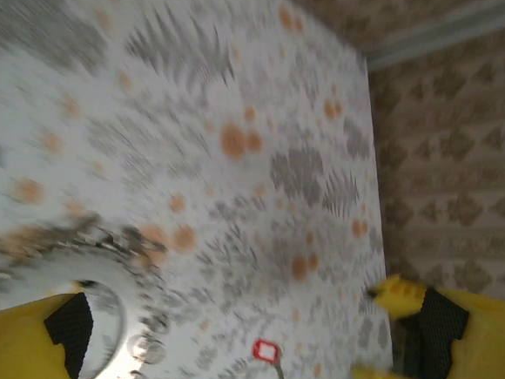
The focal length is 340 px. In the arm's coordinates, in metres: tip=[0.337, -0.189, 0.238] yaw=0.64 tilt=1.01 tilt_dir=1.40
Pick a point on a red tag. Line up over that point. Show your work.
Red tag: at (265, 351)
Spot straight below the gripper: (12, 268)
Error right in the picture ≈ 0.290 m
Error up in the picture ≈ -0.124 m
Picture right, in the arm's axes = (cos(yaw), sin(yaw)) = (cos(0.64), sin(0.64)) = (0.802, 0.597)
Picture up, in the arm's axes = (-sin(yaw), cos(yaw)) = (-0.597, 0.802)
Move = error right × picture right + error up × picture up = 0.290 × (0.802, 0.597) + (-0.124) × (-0.597, 0.802) = (0.307, 0.074) m
New position = tip + move = (0.337, -0.189) + (0.307, 0.074) = (0.644, -0.115) m
Length of the move = √(0.307² + 0.074²) = 0.316 m
Lined up to begin with (within 0.02 m)? 0.316 ≥ 0.02, so no
